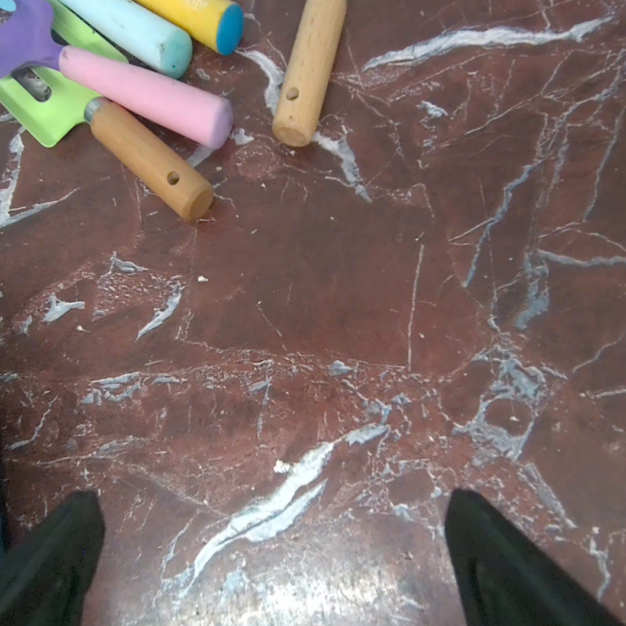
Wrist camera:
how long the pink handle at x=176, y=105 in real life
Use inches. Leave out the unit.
4.2
